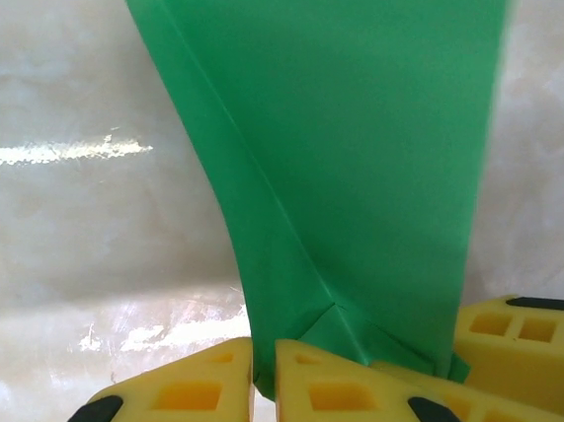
- Does the surface at (216, 291) lie beyond 6 centimetres of the camera?
= Yes
- the camera and the surface at (230, 225) less than 28 centimetres apart?
= Yes
- How far is the surface at (9, 237) from the plane seen at (350, 153) in centimetres? No need to be exact.
= 10
- Camera distance of the plane seen at (350, 153) in centimetres? No need to be exact.
= 11
- How much distance separates the camera from the surface at (95, 276) in centimetres? No need to be exact.
= 12
